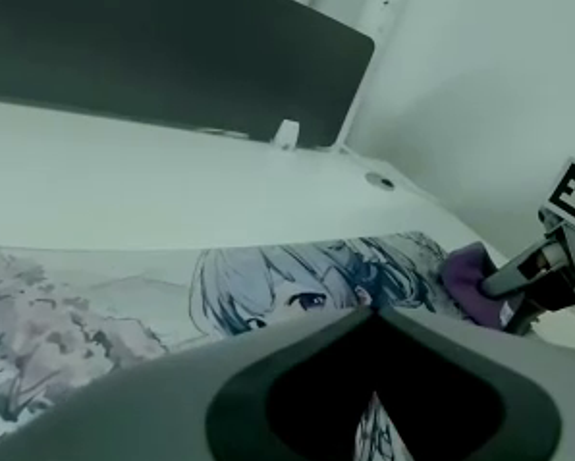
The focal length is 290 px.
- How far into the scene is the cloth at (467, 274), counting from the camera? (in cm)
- Around 30.7 cm
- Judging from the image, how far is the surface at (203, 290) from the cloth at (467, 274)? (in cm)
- Around 28.5 cm
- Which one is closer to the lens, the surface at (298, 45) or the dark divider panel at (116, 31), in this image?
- The dark divider panel at (116, 31)
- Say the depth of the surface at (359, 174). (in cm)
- Around 55.9 cm
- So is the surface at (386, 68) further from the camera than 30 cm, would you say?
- Yes
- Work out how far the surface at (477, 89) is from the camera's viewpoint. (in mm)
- Around 456 mm
